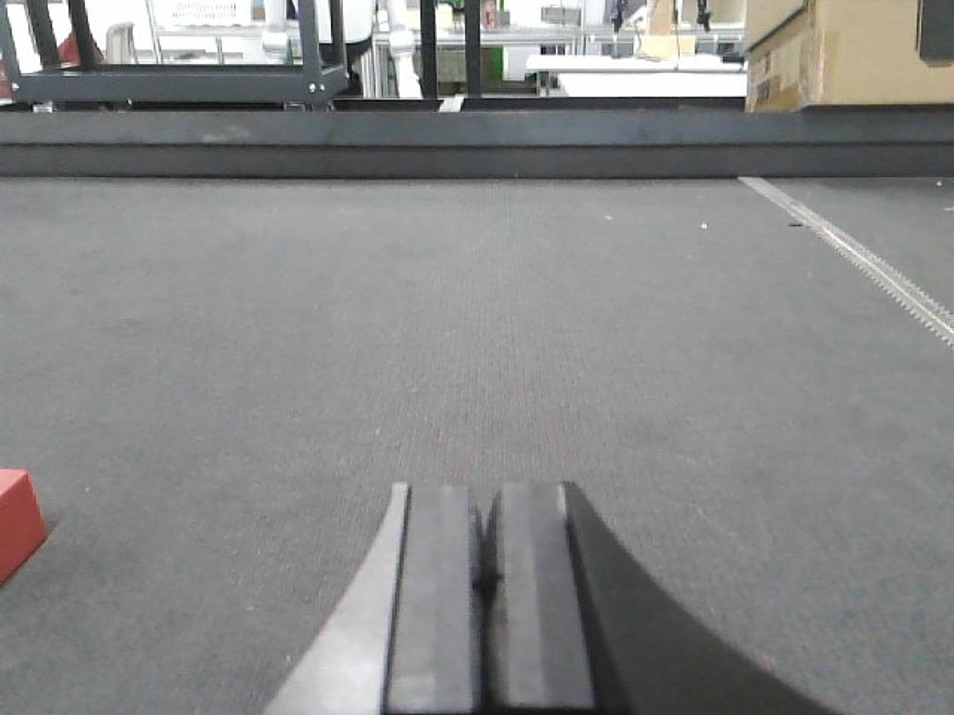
> left/right distance from the fingertips to the block at (21, 522)
Give it in centimetres.
left by 18.8
> From this vantage point, how far off is the block at (21, 522)? Give it in centimetres.
31.0
> wrist view, fingers at the block at (21, 522), up or down?
down
